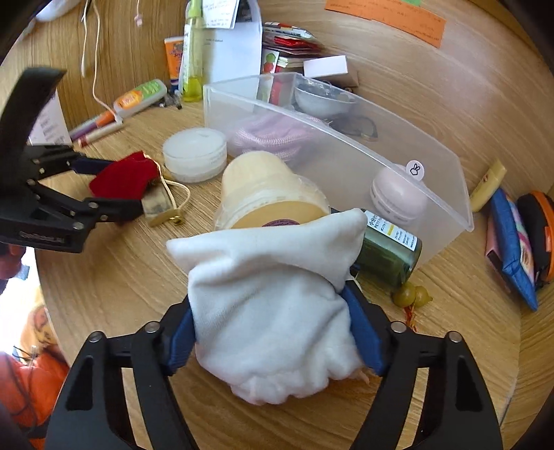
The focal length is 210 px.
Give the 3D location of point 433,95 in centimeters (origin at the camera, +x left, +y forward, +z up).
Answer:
(-25.8, 21.9, 21.6)

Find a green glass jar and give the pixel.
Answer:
(391, 256)

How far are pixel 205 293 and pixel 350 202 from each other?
12.5 cm

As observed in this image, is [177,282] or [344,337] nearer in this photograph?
[344,337]

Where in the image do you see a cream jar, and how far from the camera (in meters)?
(263, 197), 0.092 meters

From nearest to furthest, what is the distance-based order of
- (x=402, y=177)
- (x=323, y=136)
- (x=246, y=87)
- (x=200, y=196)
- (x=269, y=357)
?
(x=269, y=357), (x=402, y=177), (x=323, y=136), (x=200, y=196), (x=246, y=87)

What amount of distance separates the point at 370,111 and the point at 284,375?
0.934 feet

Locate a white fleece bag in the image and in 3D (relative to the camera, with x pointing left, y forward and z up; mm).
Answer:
(274, 294), at (0, 87, -27)

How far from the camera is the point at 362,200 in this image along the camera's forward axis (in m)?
0.149

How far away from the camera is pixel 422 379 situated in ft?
0.319

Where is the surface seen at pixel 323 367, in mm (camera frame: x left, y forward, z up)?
(-22, 77, -60)

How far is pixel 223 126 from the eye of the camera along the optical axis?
0.627 feet

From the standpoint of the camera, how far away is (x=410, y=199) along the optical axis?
0.390 feet

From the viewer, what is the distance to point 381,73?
9.95 inches

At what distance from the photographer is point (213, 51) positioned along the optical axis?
0.272 meters

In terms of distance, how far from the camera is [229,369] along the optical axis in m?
0.076

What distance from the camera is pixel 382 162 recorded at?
0.116m

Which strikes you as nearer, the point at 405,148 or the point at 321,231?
the point at 321,231

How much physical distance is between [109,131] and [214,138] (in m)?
0.221
